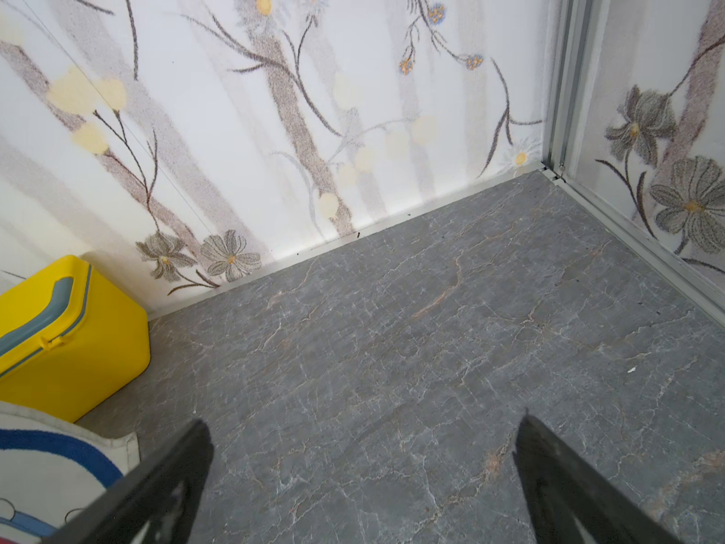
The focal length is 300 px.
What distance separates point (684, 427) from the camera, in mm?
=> 267 millimeters.
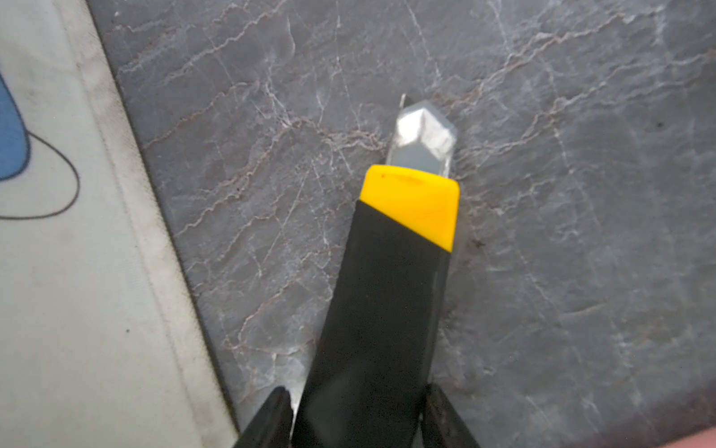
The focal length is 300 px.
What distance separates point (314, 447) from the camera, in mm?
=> 83 millimeters.
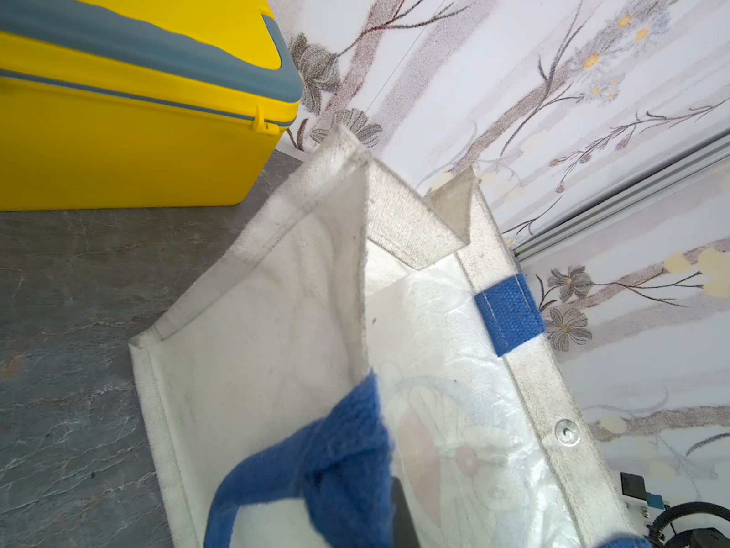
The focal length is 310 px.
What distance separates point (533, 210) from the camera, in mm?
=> 705 millimeters.
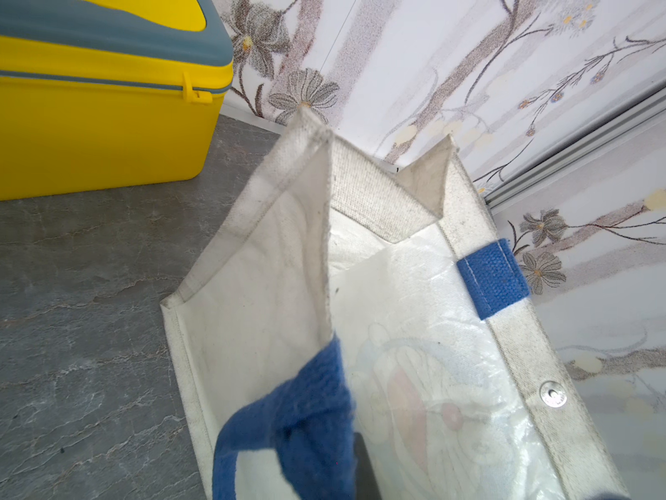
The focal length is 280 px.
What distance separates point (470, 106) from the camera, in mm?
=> 486 millimeters.
